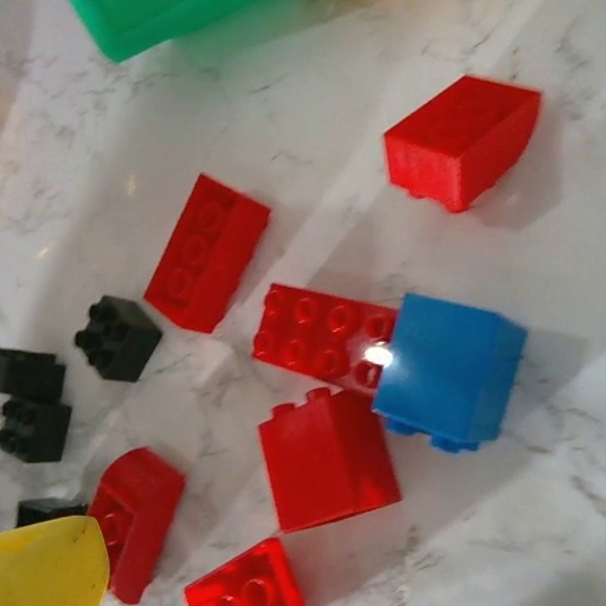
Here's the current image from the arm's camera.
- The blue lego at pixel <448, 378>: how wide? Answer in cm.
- Best guess: 3.9 cm.
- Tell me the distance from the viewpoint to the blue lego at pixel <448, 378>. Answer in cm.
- Approximately 15.8 cm.
